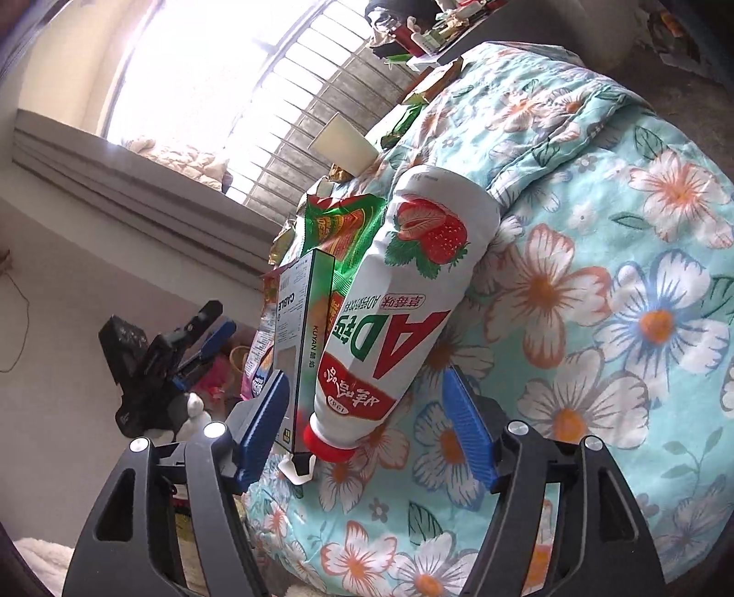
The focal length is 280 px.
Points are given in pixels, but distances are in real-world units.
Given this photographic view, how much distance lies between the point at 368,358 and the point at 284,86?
229.9cm

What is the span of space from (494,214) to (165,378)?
1.007 feet

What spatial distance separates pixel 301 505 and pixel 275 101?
2.364 m

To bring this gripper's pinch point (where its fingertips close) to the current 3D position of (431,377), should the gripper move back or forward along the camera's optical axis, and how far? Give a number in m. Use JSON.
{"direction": "forward", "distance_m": 0.038}

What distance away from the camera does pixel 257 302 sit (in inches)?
57.64

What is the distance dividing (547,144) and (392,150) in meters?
0.210

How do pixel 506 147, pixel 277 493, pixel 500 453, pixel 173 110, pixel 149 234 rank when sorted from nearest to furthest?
pixel 500 453 → pixel 506 147 → pixel 277 493 → pixel 149 234 → pixel 173 110

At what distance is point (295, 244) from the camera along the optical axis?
0.469 metres

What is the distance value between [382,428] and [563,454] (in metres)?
0.136

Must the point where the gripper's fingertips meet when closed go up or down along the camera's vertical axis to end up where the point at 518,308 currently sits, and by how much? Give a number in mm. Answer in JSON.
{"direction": "up", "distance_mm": 34}

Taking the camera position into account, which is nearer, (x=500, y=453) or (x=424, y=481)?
(x=500, y=453)

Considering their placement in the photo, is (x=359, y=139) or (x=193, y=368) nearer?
(x=193, y=368)

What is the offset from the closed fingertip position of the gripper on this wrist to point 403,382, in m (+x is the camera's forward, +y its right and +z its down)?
(0.024, 0.021, 0.008)

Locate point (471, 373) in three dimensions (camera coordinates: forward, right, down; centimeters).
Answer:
(14.6, 6.0, 3.9)

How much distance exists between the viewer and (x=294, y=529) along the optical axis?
0.201 meters

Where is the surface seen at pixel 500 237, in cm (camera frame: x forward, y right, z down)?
(15.9, 8.6, -4.2)

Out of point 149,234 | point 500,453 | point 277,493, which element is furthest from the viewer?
point 149,234

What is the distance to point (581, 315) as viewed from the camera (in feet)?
0.341

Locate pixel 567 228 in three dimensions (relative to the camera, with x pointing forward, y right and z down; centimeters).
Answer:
(12.1, 11.1, -4.1)

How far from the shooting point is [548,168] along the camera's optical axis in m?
0.134

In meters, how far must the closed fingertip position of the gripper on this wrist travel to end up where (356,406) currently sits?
0.031

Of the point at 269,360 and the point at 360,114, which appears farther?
the point at 360,114

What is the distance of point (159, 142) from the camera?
1405 mm

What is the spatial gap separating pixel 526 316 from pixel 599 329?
0.138ft

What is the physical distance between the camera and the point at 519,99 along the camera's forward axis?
16.4cm

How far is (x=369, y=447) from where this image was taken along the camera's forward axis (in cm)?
18.4

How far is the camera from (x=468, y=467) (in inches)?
4.79
